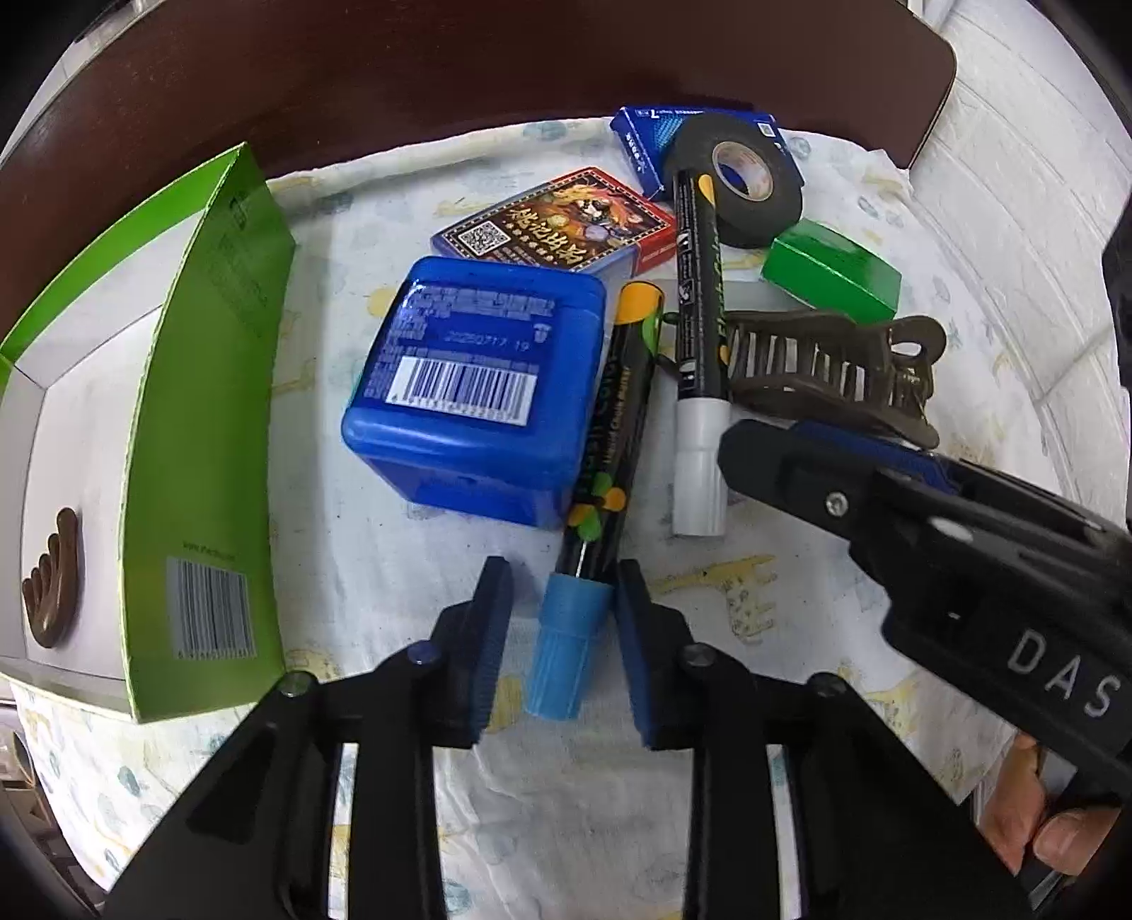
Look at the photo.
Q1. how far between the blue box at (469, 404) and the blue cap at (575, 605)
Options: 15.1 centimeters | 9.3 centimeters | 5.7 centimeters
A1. 5.7 centimeters

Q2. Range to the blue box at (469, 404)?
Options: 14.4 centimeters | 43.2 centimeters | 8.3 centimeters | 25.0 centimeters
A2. 8.3 centimeters

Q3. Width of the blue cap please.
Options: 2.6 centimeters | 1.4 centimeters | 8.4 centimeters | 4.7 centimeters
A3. 1.4 centimeters

